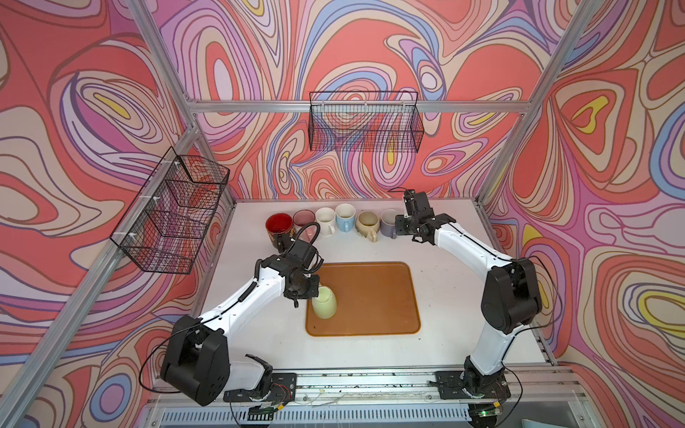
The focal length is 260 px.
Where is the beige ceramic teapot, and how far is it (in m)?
(368, 221), 1.110 m
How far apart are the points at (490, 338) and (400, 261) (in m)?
0.460
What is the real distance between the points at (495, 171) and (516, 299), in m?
0.804
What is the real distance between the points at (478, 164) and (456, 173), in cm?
9.2
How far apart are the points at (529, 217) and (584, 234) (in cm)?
22.7
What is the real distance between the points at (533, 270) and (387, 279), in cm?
52.6
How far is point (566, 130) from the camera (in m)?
0.783
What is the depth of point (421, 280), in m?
0.977
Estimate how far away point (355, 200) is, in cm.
126.7
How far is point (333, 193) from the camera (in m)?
1.247
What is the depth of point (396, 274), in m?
0.986
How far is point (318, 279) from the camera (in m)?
0.762
